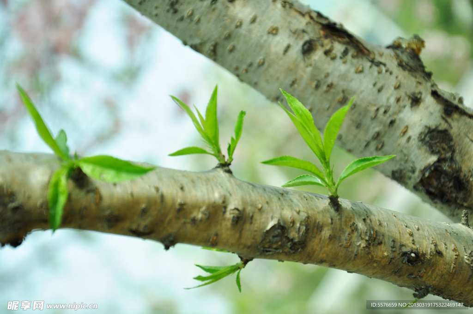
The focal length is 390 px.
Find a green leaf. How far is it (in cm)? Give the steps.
Position in the image: (111, 169)
Edges: (77, 163), (153, 169)
Apparent size = √((153 − 77)² + (169 − 163)²) = 76 px
Real size ≈ 3.6 cm
Distance = focal length × real size ÷ apparent size = 390 × 3.6 ÷ 76 = 18.5 cm
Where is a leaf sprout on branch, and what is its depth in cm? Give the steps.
Position in the image: (75, 163)
Edges: (16, 86), (118, 181)
Apparent size = √((118 − 16)² + (181 − 86)²) = 139 px
Real size ≈ 6.6 cm
Distance = focal length × real size ÷ apparent size = 390 × 6.6 ÷ 139 = 18.5 cm
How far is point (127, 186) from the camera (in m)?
0.20
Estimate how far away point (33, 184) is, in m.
0.19
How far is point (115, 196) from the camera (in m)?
0.20
